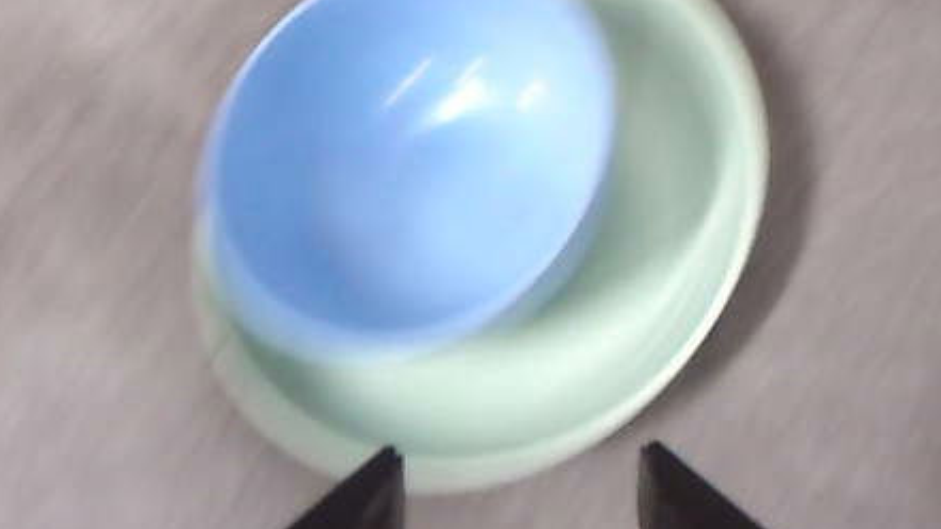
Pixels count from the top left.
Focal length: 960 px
left or right to line up w/ the bowl at (404, 154)? left
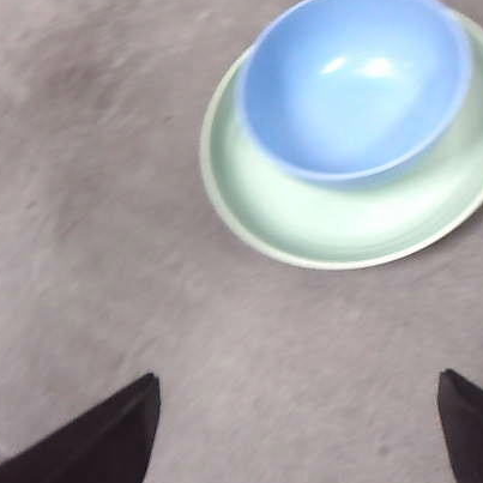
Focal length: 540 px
left or right to line up w/ the bowl at (355, 74)? right
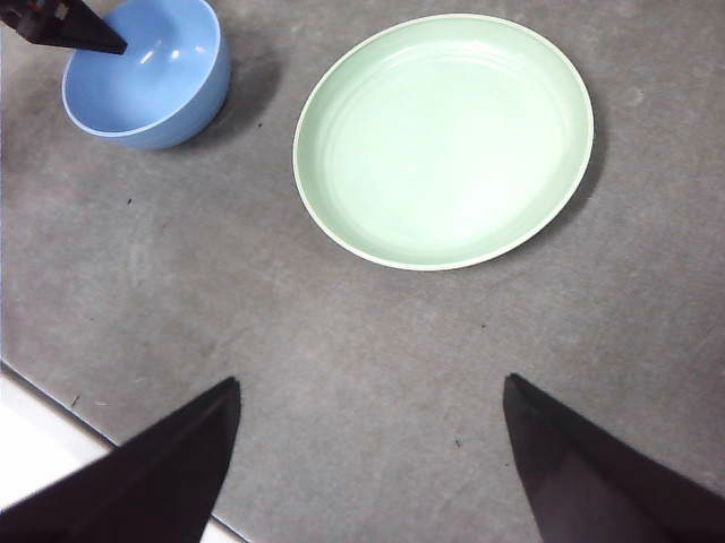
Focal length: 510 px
left or right to line up w/ the bowl at (147, 79)? left
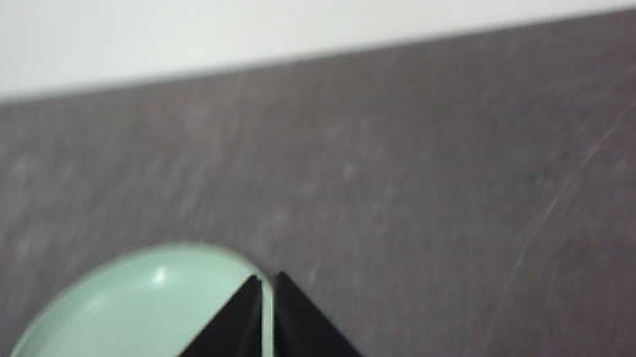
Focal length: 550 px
left or right to line up w/ the green plate at (127, 339)? left
